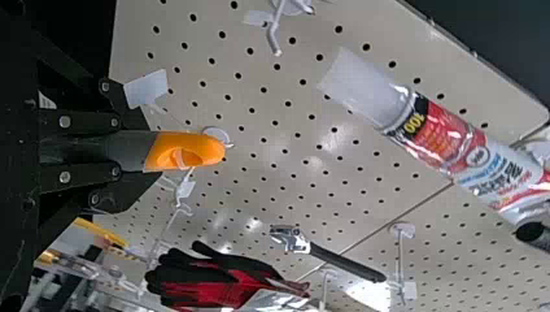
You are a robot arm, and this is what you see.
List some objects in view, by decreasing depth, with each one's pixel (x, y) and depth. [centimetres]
- metal pegboard hook: [327, 273], 51.1 cm
- red and black glove: [180, 280], 36.1 cm
- metal pegboard hook: [222, 135], 33.3 cm
- black-handled wrench: [292, 239], 29.1 cm
- metal pegboard hook: [184, 189], 27.3 cm
- spray can: [374, 104], 17.2 cm

